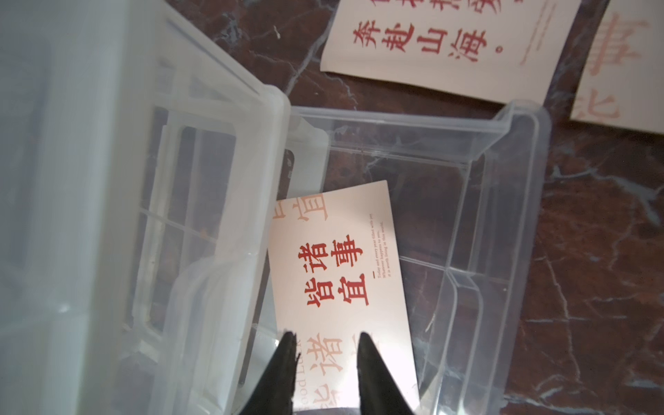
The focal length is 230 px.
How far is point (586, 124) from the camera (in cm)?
12.9
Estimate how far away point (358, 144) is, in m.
0.172
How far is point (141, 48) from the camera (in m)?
0.055
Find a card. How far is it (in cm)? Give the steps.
Position in the image: (335, 271)
Endpoints: (275, 313), (404, 294)
Span in pixels = √((404 − 275)² + (313 − 294)²) = 130 px
True span ≈ 9.6 cm
Depth = focal length × true span ÷ span in pixels = 230 × 9.6 ÷ 130 = 17.0 cm
